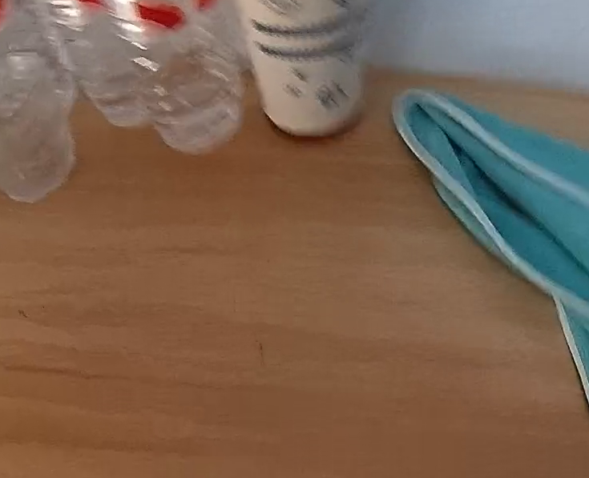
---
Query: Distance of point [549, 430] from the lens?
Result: From where the picture was taken, point [549, 430] is about 27.5 centimetres away.
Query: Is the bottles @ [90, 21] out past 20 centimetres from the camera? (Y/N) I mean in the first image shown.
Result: Y
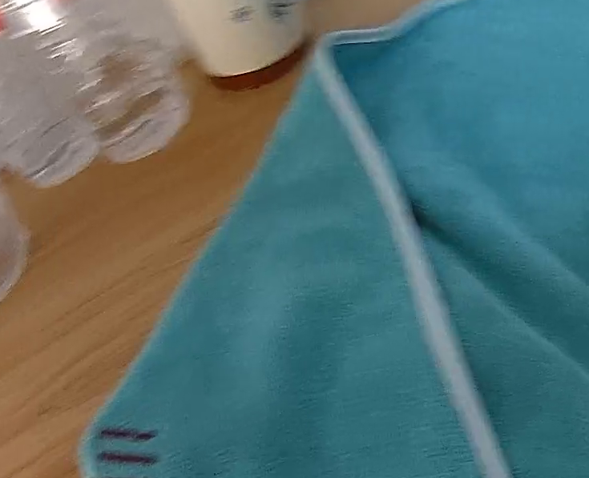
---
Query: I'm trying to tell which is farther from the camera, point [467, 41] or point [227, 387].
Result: Given point [467, 41] and point [227, 387], the farther one from the lens is point [467, 41].
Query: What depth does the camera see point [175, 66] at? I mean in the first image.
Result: Point [175, 66] is at a depth of 35.2 centimetres.
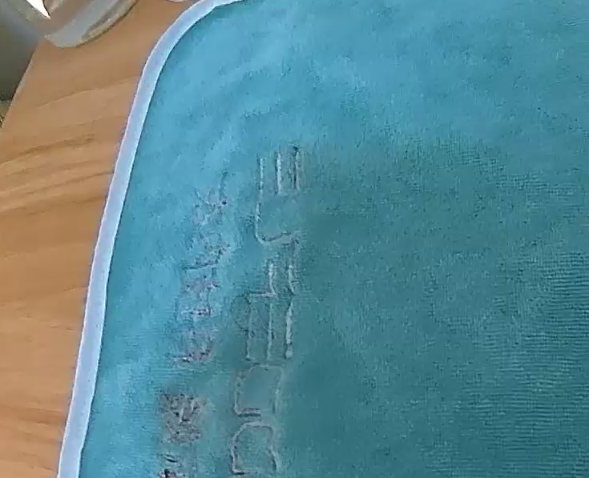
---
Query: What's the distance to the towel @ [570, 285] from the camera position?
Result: The depth of the towel @ [570, 285] is 15.7 centimetres.
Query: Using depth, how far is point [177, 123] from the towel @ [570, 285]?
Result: Measured point to point, point [177, 123] and the towel @ [570, 285] are 17.4 centimetres apart.
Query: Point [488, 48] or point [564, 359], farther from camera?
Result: Of point [488, 48] and point [564, 359], the more remote from the camera is point [488, 48].
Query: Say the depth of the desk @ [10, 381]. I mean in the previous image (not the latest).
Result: The estimated depth of the desk @ [10, 381] from the camera is 27.5 centimetres.
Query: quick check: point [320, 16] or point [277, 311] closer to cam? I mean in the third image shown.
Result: Comparing point [320, 16] with point [277, 311], the nearer to the camera is point [277, 311].
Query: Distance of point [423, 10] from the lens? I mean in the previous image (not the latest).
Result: The picture puts point [423, 10] at a depth of 32.3 centimetres.
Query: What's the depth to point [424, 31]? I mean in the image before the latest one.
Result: Judging by eye, point [424, 31] is 31.6 centimetres from the camera.
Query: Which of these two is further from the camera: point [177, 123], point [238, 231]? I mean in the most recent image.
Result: When point [177, 123] and point [238, 231] are compared by camera distance, the farther is point [177, 123].
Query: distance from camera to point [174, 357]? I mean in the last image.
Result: Looking through the camera, point [174, 357] is about 20.6 centimetres away.
